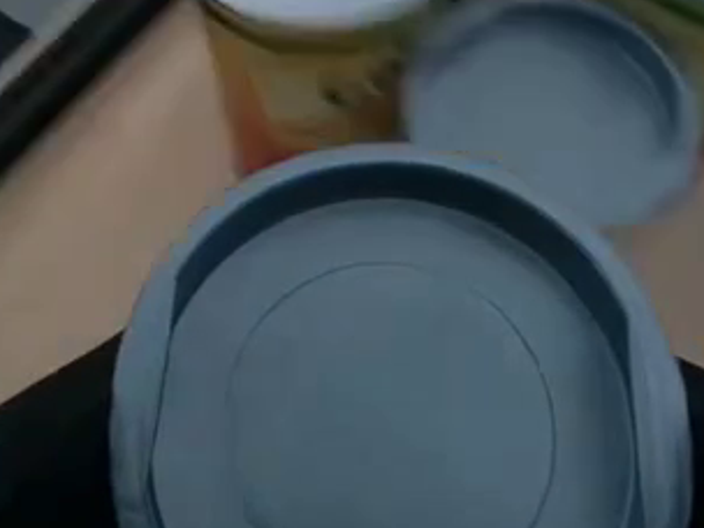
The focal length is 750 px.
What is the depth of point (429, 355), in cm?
9.2
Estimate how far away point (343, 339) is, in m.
0.092
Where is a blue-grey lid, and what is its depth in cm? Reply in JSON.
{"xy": [401, 418], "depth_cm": 8.9}
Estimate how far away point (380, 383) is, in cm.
9.0
